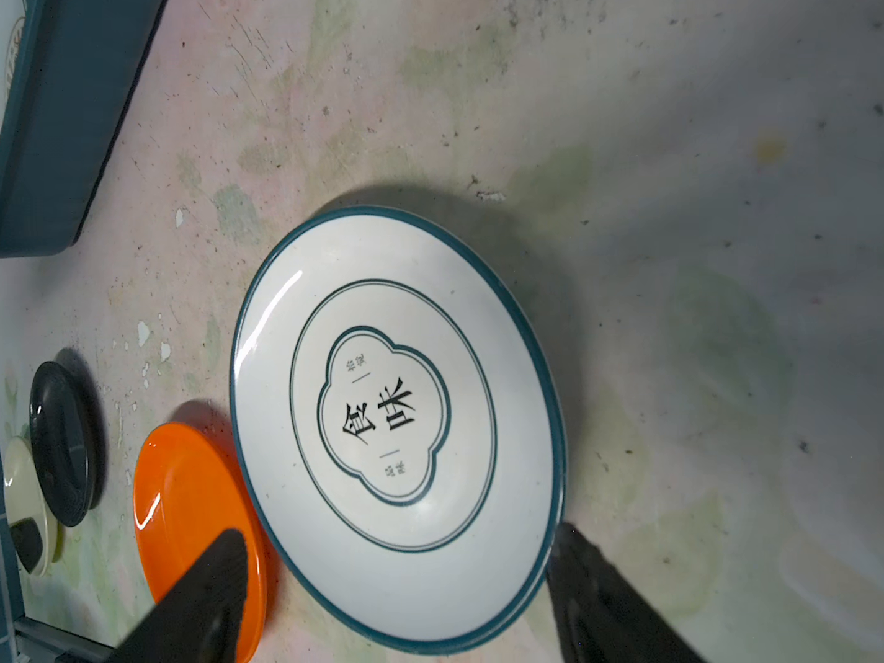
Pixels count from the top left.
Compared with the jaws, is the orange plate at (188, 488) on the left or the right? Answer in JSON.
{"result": "left"}
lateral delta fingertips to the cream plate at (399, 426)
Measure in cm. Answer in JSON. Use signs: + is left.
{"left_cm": -0.6}
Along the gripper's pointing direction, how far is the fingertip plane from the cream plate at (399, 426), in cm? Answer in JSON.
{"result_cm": 8.6}
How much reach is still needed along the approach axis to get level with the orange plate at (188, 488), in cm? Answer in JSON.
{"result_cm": 15.1}
